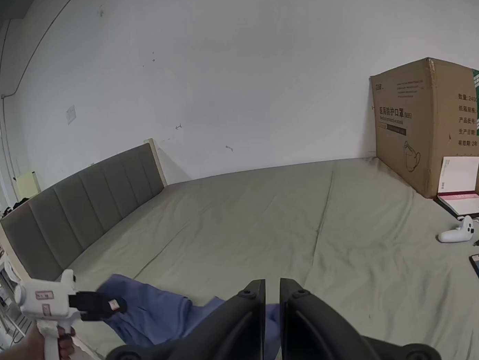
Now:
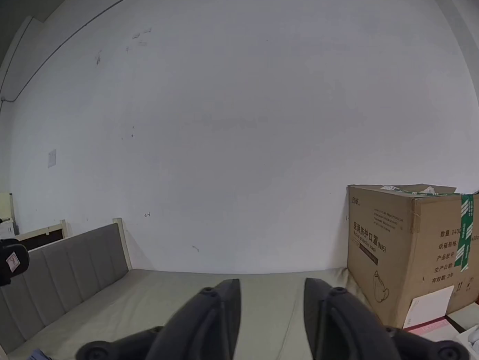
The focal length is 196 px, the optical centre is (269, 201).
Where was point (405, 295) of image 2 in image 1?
[435, 152]
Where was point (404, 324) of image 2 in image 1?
[439, 187]
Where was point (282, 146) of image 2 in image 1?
[303, 42]
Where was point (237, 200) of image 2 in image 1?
[266, 94]
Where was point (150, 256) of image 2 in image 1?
[185, 168]
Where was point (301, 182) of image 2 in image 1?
[325, 73]
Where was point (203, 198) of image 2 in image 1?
[233, 98]
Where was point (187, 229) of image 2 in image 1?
[219, 131]
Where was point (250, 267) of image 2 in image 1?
[283, 160]
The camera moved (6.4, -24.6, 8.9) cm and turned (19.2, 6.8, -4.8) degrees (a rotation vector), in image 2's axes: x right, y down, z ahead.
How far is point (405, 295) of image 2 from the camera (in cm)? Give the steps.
Match in image 1: (435, 152)
Lens distortion: too large to triangulate
Depth by eye ≈ 49.2 cm
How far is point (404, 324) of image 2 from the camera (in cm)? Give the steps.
Match in image 1: (439, 187)
Lens distortion: too large to triangulate
Depth by eye ≈ 49.8 cm
